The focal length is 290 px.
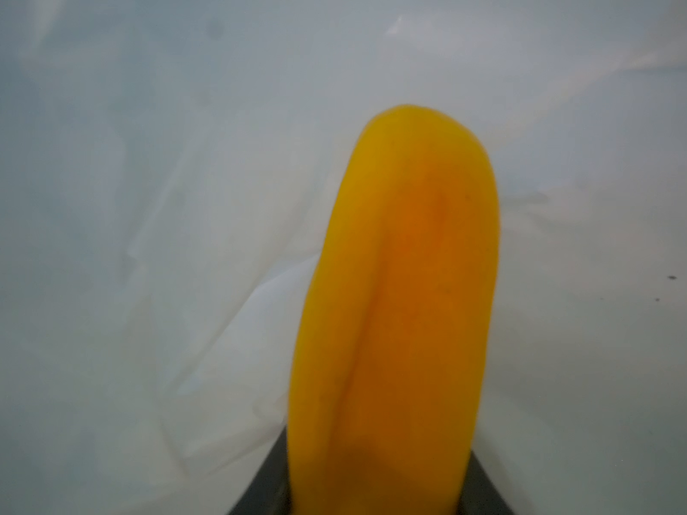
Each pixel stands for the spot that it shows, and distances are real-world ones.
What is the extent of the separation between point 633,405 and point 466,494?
0.10 metres

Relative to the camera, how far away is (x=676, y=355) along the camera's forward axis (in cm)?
10.2

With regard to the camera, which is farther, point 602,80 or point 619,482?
point 602,80

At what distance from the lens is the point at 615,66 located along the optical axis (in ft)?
0.47

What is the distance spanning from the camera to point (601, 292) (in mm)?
118

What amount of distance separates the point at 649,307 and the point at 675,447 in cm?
4.8

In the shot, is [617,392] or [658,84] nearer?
[617,392]

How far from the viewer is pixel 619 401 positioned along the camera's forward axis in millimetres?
106

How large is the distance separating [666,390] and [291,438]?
137 millimetres

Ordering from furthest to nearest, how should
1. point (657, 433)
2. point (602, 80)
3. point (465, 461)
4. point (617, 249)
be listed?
point (602, 80) → point (617, 249) → point (657, 433) → point (465, 461)

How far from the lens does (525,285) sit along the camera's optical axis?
0.13 meters

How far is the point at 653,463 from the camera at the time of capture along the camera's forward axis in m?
0.10

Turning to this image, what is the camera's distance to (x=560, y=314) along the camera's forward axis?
0.12 meters

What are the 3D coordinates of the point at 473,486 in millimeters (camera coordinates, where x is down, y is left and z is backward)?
(48, -29, -63)

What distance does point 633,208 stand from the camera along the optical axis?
122 mm

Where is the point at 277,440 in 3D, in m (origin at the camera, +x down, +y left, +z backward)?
(0.043, 0.016, -0.075)

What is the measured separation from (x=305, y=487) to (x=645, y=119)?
20.5 centimetres

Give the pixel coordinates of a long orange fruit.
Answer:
(401,289)
